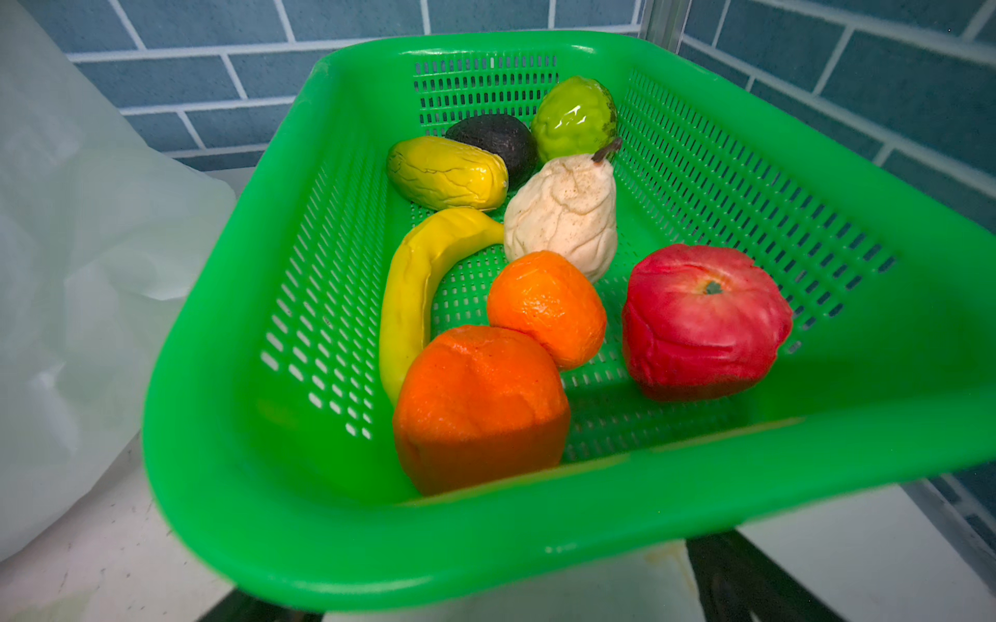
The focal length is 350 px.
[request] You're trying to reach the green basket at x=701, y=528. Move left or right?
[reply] Right
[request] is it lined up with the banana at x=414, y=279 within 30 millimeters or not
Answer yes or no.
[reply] No
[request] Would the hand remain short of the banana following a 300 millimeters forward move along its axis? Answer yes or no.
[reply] No
